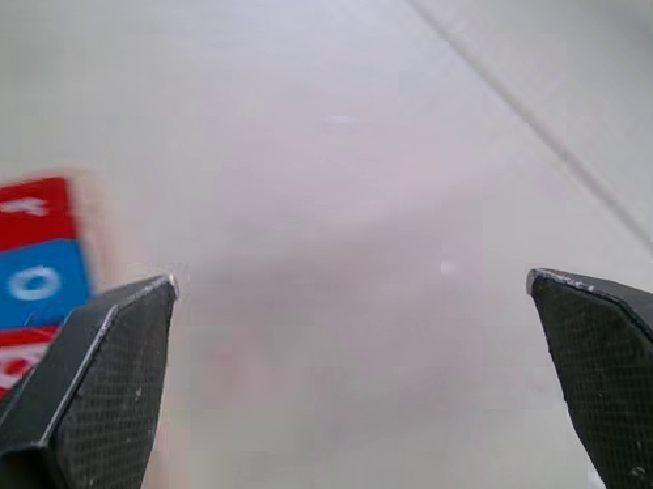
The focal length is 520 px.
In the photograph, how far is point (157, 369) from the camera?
8.7 cm

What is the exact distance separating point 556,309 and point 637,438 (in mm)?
27

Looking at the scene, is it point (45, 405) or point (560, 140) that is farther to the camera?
point (560, 140)

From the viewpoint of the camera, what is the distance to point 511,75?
11.63 inches

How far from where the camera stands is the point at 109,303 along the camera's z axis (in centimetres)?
7.6

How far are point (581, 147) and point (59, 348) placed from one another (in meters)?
0.27

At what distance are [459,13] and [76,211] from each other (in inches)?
10.14

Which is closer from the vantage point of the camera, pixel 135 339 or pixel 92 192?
pixel 135 339

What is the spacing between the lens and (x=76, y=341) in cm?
6.6

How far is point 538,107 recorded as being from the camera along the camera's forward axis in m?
0.28

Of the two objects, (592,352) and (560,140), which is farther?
(560,140)

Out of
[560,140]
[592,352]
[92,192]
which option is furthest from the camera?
[560,140]

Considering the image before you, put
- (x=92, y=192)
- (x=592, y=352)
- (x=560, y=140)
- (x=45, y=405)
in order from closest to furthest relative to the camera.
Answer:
(x=45, y=405), (x=592, y=352), (x=92, y=192), (x=560, y=140)

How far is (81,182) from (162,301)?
0.452ft

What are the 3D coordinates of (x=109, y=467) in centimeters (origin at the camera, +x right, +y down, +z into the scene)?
(-2.8, 2.9, 6.6)

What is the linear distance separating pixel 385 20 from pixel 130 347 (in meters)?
0.29

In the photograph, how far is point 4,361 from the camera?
0.16m

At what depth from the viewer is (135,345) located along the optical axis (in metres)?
0.08

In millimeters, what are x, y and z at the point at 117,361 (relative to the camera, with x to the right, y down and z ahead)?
(-29, 16, 70)

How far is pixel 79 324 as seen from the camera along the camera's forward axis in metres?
0.07

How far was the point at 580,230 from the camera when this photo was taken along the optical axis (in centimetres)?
23.0

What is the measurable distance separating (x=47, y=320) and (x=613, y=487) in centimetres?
16.1

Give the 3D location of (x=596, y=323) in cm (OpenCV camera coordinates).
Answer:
(4.1, 1.2, 8.0)
